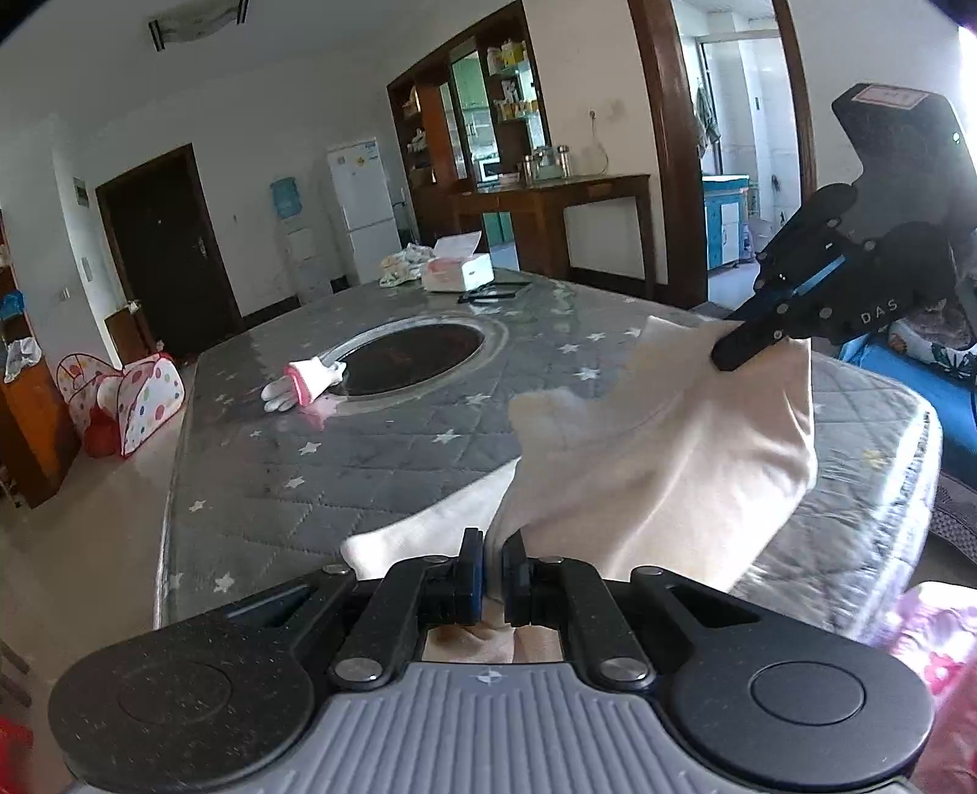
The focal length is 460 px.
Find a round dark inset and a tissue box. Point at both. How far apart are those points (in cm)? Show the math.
Round dark inset: at (408, 356), depth ≈ 62.2 cm
Tissue box: at (443, 274), depth ≈ 84.1 cm
Gap across the image ≈ 19.9 cm
Depth gap = 84.1 - 62.2 = 21.9 cm
Distance = √(gap across the image² + depth gap²) = √(19.9² + 21.9²) = 29.6 cm
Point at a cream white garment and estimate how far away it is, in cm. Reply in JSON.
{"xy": [679, 473], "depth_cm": 18.8}
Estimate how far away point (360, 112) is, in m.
3.661
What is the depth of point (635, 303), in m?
0.638
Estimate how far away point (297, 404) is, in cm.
55.6
